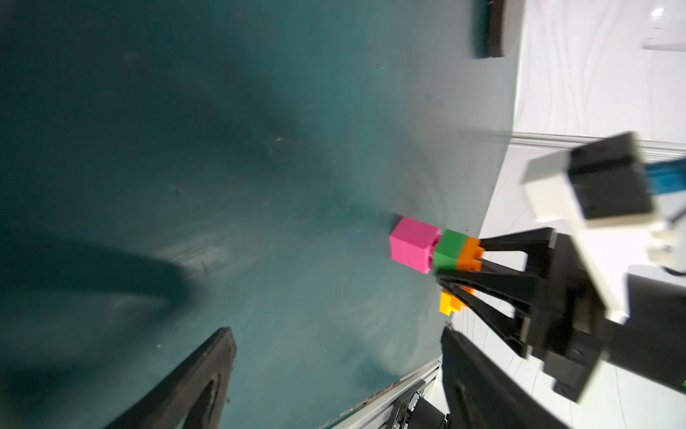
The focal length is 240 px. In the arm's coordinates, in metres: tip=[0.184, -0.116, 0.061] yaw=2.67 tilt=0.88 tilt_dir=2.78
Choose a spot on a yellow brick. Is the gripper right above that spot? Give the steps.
Yellow brick: pixel (450, 302)
Spot straight below the gripper: (264, 285)
Offset right in the image ~ 0.153 m
Offset up in the image ~ -0.082 m
Image right, in the arm's axes = (cos(yaw), sin(yaw)) = (cos(2.67), sin(2.67)) = (-0.891, 0.454)
Image up, in the arm's axes = (-sin(yaw), cos(yaw)) = (-0.454, -0.891)
Move = offset right * image right + offset up * image up = 0.153 * (-0.891, 0.454) + (-0.082) * (-0.454, -0.891) = (-0.099, 0.143) m
Target = tip + move = (0.184, -0.116) + (-0.099, 0.143) = (0.085, 0.027) m
Length of the move = sqrt((-0.099)**2 + 0.143**2) = 0.174 m
Lined up (within 0.02 m)? 0.174 >= 0.02, so no
